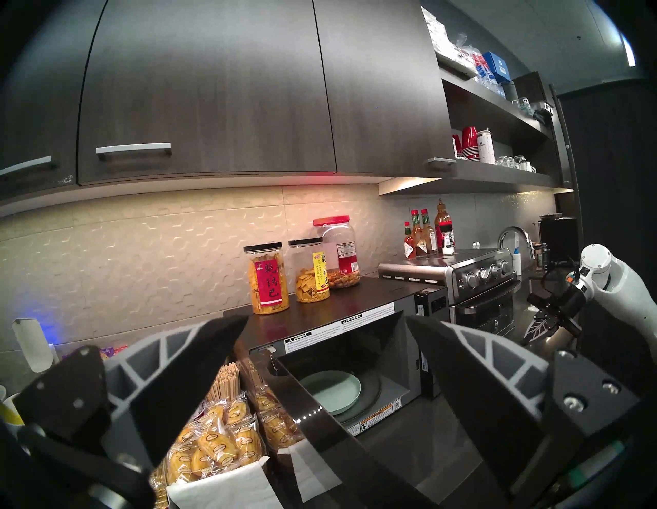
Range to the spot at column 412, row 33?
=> 25.9in
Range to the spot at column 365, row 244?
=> 39.7in
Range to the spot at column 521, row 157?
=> 50.2in
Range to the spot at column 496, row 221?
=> 62.9in
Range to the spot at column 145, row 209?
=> 24.7in
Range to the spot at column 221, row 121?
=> 15.8in
